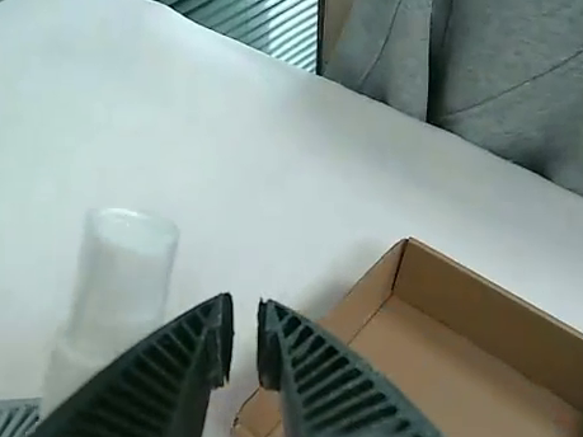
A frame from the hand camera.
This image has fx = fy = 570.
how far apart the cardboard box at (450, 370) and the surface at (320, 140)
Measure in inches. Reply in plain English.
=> It comes to 10.0 inches.
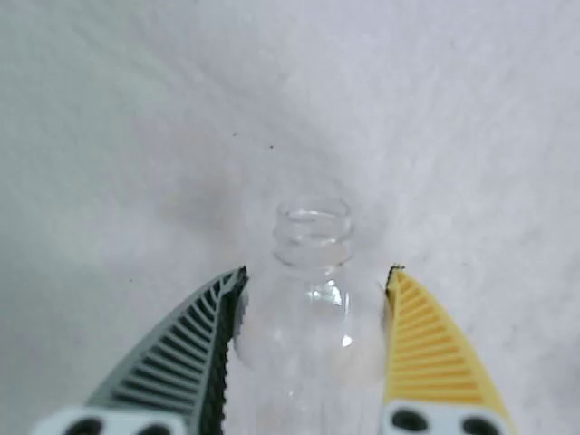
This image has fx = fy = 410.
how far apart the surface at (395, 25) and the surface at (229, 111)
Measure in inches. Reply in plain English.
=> It comes to 2.3 inches.
